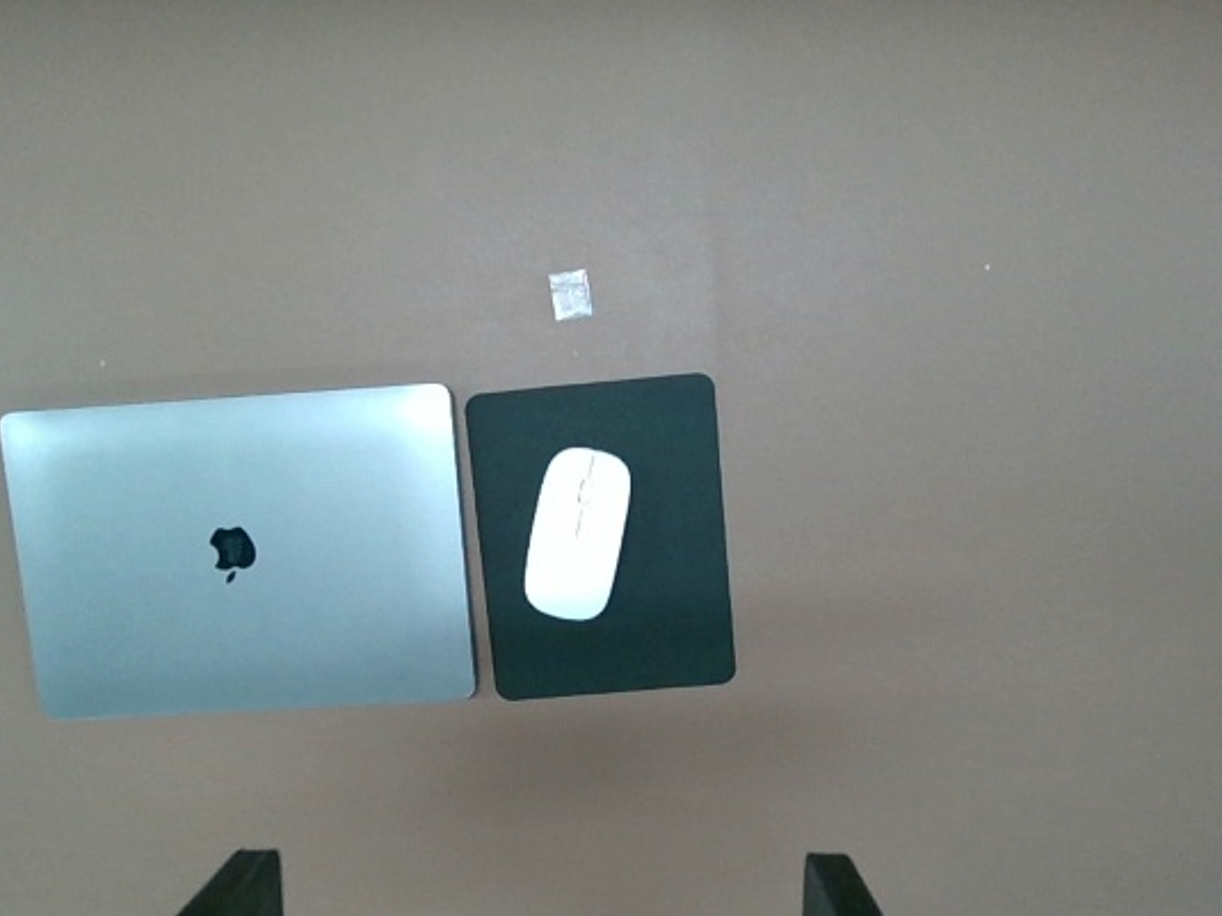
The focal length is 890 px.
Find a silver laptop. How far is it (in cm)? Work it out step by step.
Position in the image: (240, 551)
Edges: (21, 570), (463, 540)
Size in pixels = sqrt((463 - 21)**2 + (570 - 540)**2) = 443 px
Real size ~ 30.6 cm
Depth = focal length * real size / size in pixels = 890 * 30.6 / 443 = 61.5 cm
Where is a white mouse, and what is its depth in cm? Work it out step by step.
Position in the image: (576, 540)
Edges: (563, 617), (591, 448)
Size in pixels = sqrt((591 - 563)**2 + (617 - 448)**2) = 171 px
Real size ~ 11.3 cm
Depth = focal length * real size / size in pixels = 890 * 11.3 / 171 = 58.8 cm
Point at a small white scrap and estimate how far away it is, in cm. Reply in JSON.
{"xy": [572, 284], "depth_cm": 56.7}
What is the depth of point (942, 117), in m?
0.545
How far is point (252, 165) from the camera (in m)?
0.563
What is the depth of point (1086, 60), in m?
0.538
